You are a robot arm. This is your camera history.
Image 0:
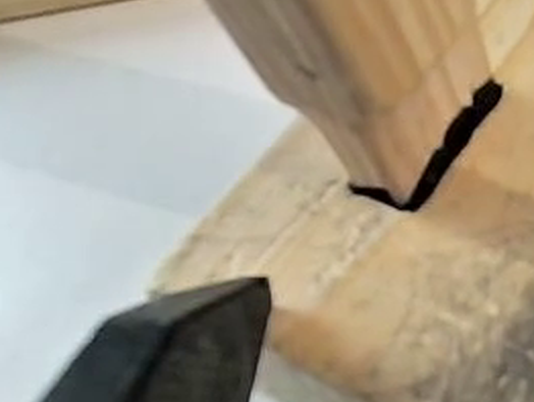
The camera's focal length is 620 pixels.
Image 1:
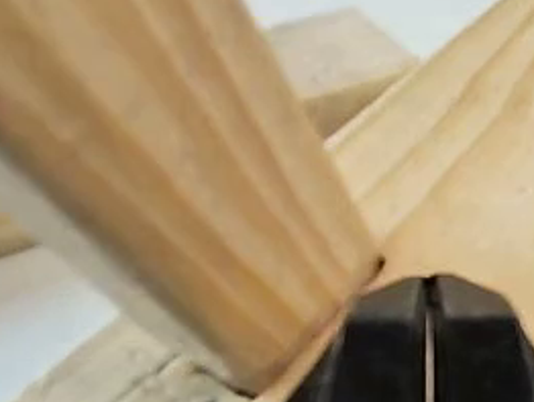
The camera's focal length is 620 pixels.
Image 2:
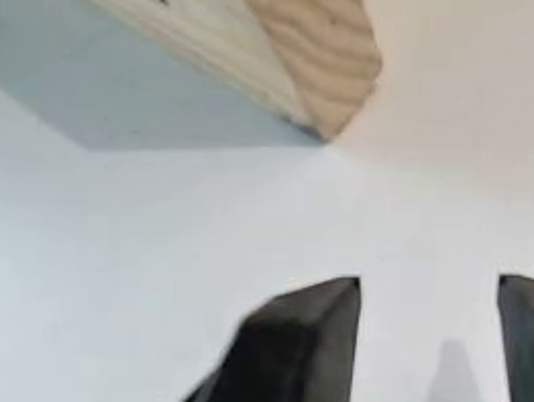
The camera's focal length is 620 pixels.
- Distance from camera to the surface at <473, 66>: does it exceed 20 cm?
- no
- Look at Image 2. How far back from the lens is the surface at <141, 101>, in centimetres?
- The depth is 19.0 cm.
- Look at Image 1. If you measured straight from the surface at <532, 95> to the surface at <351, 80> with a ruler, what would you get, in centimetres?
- I'd say 5.3 cm.
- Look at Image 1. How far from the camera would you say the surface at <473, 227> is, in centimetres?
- About 11.7 cm.
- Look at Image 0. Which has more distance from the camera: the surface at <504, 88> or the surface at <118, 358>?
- The more distant is the surface at <504, 88>.
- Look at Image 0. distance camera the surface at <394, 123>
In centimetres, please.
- The depth is 10.2 cm.
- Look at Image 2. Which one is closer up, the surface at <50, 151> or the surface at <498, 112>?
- Looks like the surface at <498, 112>.
